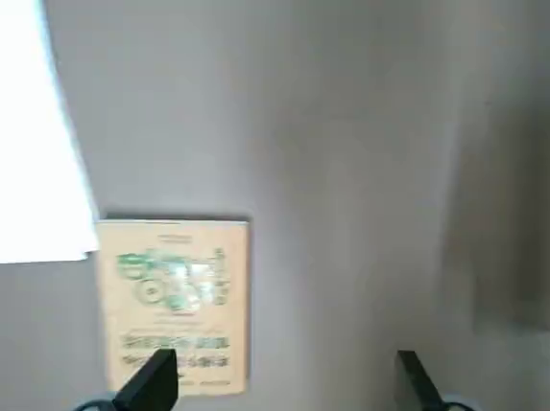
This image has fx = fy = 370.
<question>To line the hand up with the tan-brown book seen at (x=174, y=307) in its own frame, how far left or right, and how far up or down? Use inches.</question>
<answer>Left 6.4 in; down 3.0 in.</answer>
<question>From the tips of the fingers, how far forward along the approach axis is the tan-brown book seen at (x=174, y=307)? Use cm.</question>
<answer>29.1 cm.</answer>
